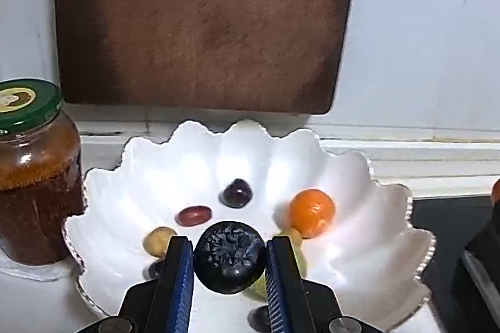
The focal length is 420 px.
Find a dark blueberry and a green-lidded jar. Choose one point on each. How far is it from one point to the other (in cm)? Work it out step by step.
Dark blueberry: pixel (227, 249), depth ≈ 12.1 cm
Green-lidded jar: pixel (21, 147), depth ≈ 28.4 cm
Difference in the image plane ≈ 15.4 cm
Depth difference = 28.4 − 12.1 = 16.3 cm
Straight-line distance = √(difference in the image plane² + depth difference²) = √(15.4² + 16.3²) = 22.4 cm
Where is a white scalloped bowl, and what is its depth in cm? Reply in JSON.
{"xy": [372, 258], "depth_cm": 34.5}
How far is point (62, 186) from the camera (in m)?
0.312
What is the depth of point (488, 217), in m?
0.419
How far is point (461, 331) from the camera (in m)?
0.295
